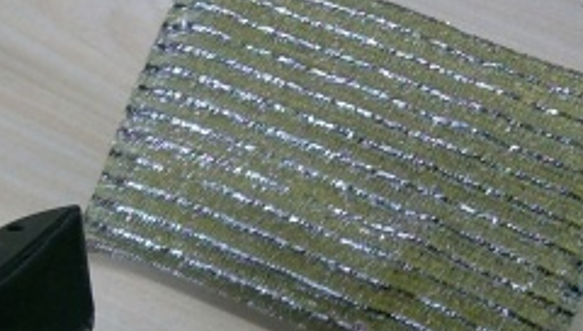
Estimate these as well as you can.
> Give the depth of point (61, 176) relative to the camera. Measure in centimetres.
15.0
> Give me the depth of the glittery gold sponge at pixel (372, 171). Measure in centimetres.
12.7
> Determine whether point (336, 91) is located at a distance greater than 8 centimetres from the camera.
Yes
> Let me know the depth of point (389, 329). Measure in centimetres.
12.2
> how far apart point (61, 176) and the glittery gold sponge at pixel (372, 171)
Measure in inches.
3.5
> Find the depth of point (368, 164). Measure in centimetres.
12.7
